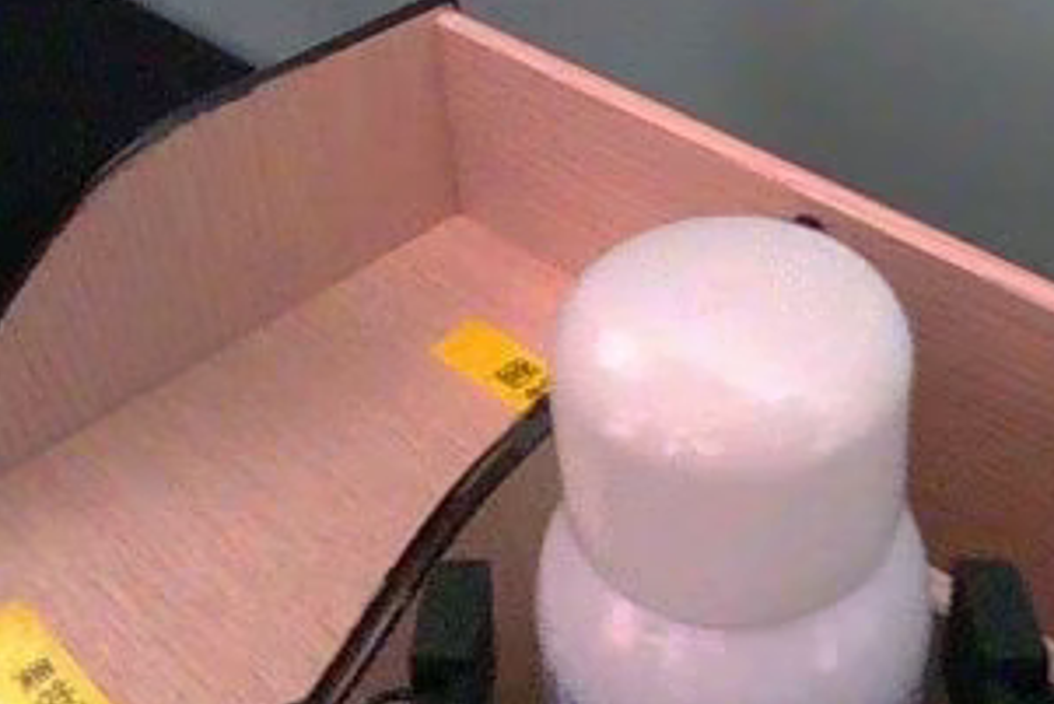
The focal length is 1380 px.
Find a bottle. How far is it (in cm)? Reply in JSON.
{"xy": [733, 621], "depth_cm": 13.4}
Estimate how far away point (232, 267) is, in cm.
29.1
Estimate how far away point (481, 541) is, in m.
0.204
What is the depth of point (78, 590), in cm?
24.4
